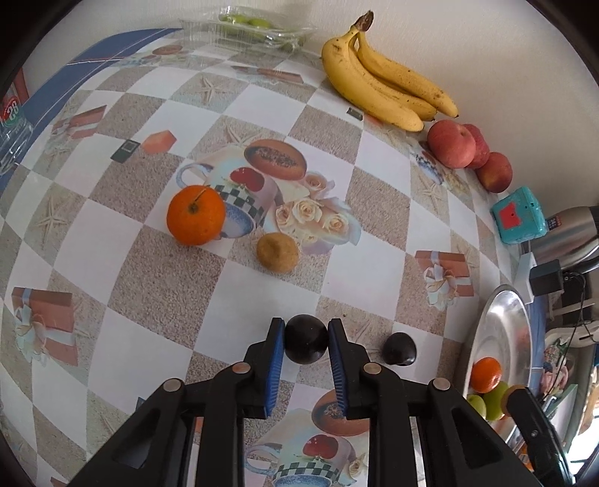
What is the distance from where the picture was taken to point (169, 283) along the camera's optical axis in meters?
0.12

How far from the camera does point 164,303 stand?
4.76 inches

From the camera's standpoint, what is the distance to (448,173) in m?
0.26

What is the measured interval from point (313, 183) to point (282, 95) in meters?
0.12

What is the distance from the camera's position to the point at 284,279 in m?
0.15

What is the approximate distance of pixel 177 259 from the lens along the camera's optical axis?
0.429 ft

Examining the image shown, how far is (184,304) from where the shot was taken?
0.410 feet

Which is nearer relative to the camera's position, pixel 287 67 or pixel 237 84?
pixel 237 84

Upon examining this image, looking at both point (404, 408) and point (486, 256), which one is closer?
point (404, 408)

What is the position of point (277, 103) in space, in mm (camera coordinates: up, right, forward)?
(163, -26, 191)

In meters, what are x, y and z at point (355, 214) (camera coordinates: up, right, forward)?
(0.041, 0.043, 0.182)

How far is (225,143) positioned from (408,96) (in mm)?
259

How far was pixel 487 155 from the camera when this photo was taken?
259 millimetres

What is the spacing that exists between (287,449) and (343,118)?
0.30 meters

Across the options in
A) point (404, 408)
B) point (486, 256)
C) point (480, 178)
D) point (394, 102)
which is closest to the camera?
point (404, 408)

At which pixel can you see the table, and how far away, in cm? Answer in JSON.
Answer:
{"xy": [157, 277], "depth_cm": 12.3}

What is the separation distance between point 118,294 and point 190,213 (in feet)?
0.24

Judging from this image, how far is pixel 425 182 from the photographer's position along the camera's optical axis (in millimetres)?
227

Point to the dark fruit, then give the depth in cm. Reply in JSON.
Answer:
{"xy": [307, 344], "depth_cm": 11.7}
